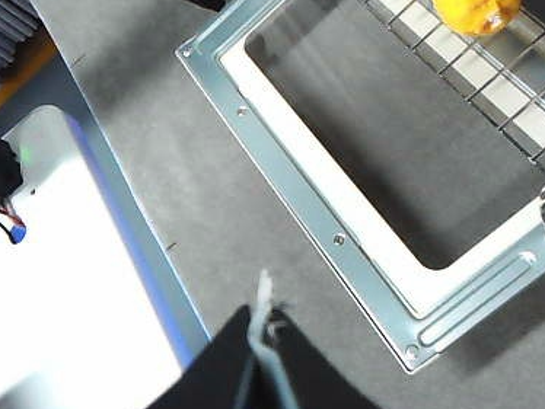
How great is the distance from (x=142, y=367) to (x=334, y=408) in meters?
0.401

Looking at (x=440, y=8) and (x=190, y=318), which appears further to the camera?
(x=190, y=318)

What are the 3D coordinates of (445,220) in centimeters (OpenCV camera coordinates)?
(10.6, 1.0, 40.4)

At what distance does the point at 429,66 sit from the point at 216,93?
0.477ft

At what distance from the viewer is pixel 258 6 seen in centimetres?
47.3

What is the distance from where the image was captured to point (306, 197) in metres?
0.408

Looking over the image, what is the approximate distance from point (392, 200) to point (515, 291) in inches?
3.87

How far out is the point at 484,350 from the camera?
373 millimetres

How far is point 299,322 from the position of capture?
0.428 metres

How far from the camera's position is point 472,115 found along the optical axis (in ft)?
1.359

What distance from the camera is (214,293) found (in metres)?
0.459

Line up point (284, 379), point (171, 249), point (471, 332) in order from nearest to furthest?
1. point (284, 379)
2. point (471, 332)
3. point (171, 249)

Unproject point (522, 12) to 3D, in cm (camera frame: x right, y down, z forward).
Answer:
(15.5, -12.0, 41.1)

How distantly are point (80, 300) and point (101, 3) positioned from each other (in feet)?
0.915

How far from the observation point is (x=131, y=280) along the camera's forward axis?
49.5 centimetres

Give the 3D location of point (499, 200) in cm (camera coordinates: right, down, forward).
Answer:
(13.4, -0.3, 39.2)

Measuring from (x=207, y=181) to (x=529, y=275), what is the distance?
0.236 metres

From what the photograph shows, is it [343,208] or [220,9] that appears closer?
[343,208]

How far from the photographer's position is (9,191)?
22.63 inches

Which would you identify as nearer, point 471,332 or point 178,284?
point 471,332

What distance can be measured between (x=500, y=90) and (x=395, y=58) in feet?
0.250

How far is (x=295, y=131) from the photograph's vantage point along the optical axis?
425 mm

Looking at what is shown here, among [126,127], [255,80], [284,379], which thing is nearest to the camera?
[284,379]
